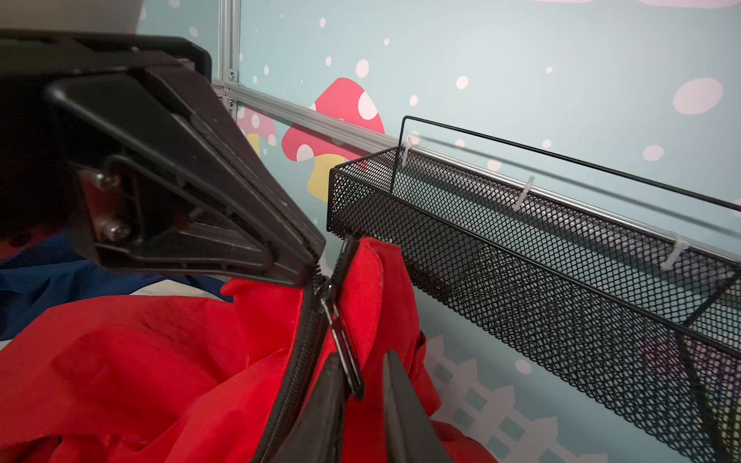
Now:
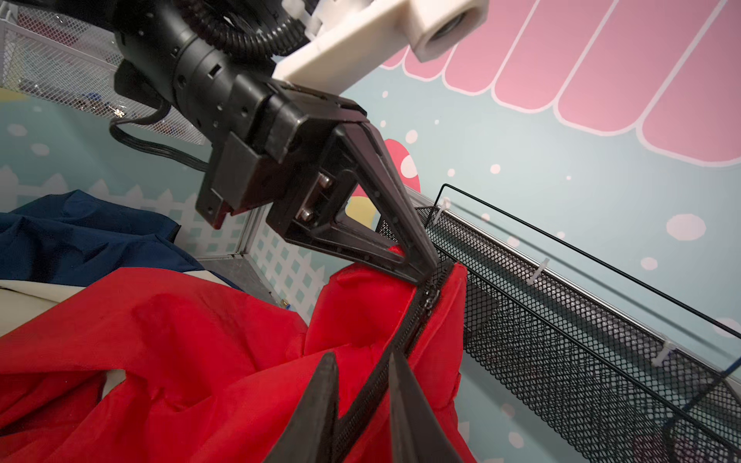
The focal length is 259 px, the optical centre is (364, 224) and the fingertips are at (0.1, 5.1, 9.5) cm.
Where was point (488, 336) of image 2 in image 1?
[469, 286]
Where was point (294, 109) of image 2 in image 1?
out of view
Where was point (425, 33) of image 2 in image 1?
out of view
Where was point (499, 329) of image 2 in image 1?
[480, 277]
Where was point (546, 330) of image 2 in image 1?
[530, 269]
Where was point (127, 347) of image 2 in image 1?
[54, 409]
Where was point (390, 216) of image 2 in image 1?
[222, 207]
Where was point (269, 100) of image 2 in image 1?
out of view
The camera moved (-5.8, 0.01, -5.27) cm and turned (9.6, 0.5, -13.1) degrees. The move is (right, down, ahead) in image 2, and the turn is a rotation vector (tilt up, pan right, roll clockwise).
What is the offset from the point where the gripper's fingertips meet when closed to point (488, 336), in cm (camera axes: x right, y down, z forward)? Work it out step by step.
Match in image 1: (469, 286)
Lens distortion: small
Corrected for the turn = (469, 286) rotated by (-9.6, -0.5, 13.1) degrees = (450, 358)
Shift in x = 450 − 488 = -38 px
Pixels from centre = 450 − 364 = 86 px
Depth = (focal length × move right − pixels from centre × move ahead) ÷ shift = (259 × (-5.8) − 86 × (-5.27)) ÷ (-38) = (-1502.2 − (-453.22)) ÷ (-38) = -1048.98 ÷ (-38) = 27.6 cm
Right of the camera ≈ 13.2 cm
Down from the camera ≈ 11.2 cm
From the fingertips = (right, down, depth) − fingertips = (13.2, 11.2, 27.6) − (0.1, 5.1, 9.5) = (13.1, 6.1, 18.1) cm
Between the fingers? no
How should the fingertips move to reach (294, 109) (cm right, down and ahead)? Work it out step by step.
Match in image 1: out of view, so can't triangulate
Estimated depth ≈ 9.7 cm
Right of the camera ≈ -2.6 cm
Down from the camera ≈ -4.0 cm
From the fingertips = (right, down, depth) − fingertips = (-2.6, -4.0, 9.7) − (0.1, 5.1, 9.5) = (-2.7, -9.1, 0.2) cm
Between the fingers? no
